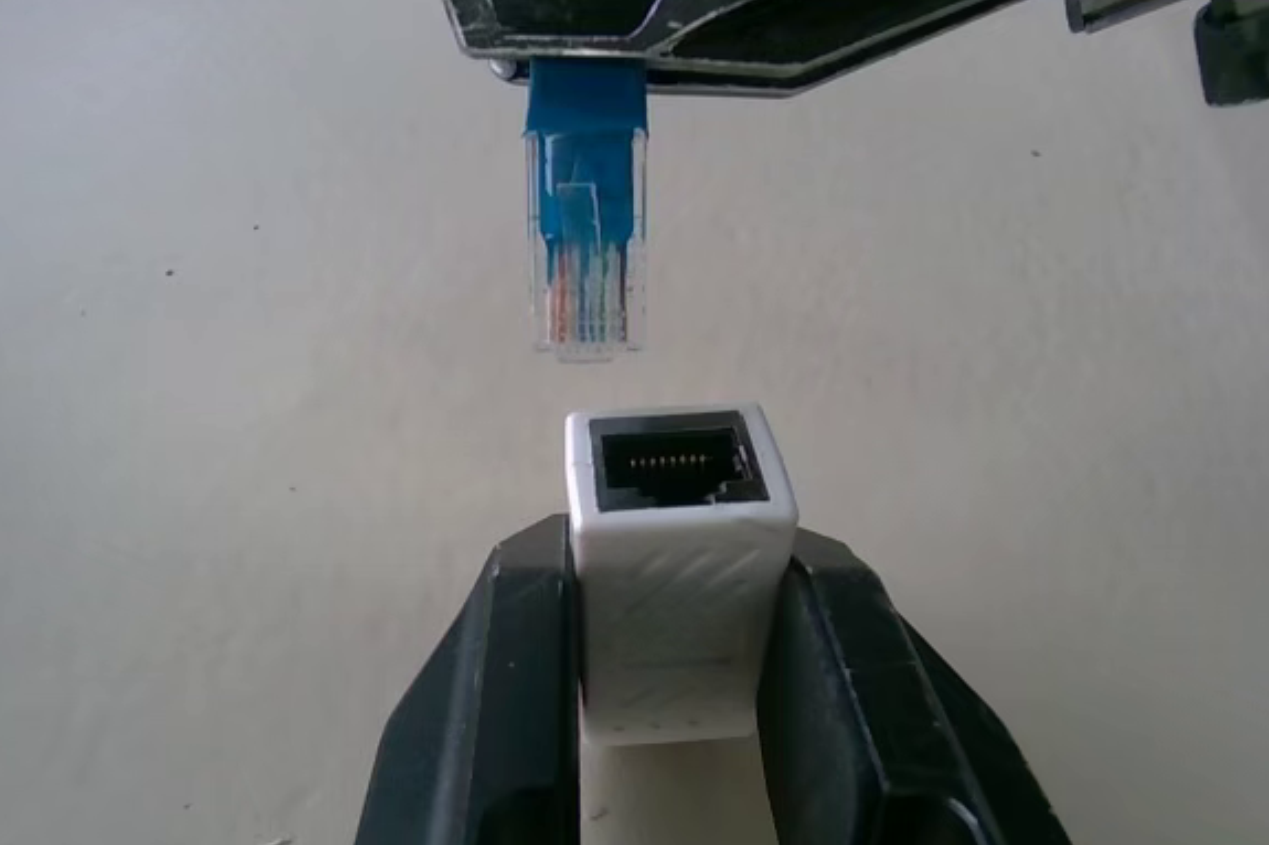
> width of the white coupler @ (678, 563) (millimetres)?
19 millimetres
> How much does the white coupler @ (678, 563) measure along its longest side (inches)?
1.4 inches
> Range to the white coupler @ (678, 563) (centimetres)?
8.0 centimetres
